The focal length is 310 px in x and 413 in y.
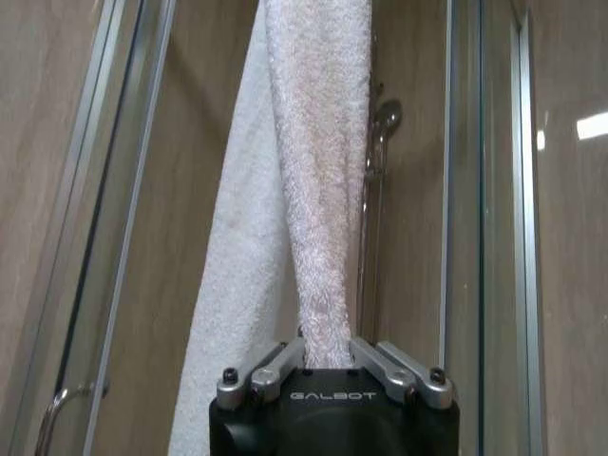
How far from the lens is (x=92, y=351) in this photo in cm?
40.3

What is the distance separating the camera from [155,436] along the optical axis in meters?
0.87

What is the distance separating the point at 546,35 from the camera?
2.596ft

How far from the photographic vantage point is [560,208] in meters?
0.59

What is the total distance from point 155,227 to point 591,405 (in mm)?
1086

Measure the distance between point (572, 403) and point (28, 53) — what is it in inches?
51.37

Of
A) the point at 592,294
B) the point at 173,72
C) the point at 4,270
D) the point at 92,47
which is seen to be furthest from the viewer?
the point at 173,72

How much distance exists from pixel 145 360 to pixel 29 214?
0.40 metres

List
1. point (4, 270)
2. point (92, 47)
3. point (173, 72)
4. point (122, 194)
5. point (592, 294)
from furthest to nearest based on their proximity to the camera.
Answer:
point (173, 72) > point (92, 47) > point (4, 270) > point (592, 294) > point (122, 194)

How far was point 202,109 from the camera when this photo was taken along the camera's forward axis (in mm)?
1064

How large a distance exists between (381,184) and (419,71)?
1.059 ft

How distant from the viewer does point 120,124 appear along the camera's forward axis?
1.584 ft

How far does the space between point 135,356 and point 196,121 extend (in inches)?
23.09

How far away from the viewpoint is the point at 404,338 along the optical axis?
917 millimetres

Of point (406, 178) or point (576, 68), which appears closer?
point (576, 68)

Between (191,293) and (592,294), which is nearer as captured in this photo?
(592,294)

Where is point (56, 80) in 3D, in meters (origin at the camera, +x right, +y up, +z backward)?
(-0.630, 0.291, -0.764)

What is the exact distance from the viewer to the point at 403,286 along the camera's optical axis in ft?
3.14

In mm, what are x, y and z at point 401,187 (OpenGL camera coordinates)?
(306, 114, -994)

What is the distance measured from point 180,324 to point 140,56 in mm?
629

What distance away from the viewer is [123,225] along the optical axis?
448 mm

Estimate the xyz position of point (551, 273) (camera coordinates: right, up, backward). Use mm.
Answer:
(449, -53, -559)

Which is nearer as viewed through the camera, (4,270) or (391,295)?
(4,270)
